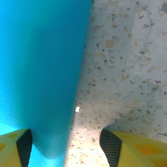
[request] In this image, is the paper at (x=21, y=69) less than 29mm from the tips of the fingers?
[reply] no
